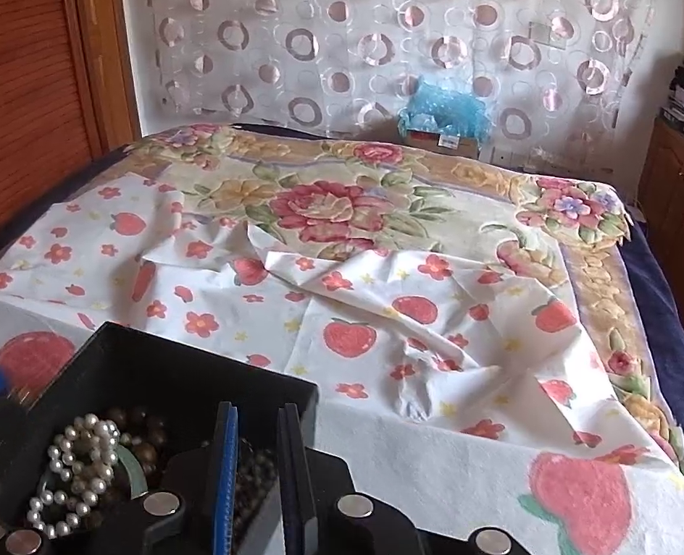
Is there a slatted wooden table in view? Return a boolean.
false
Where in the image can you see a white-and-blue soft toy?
not in this picture
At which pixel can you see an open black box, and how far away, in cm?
x=184, y=354, 21 cm
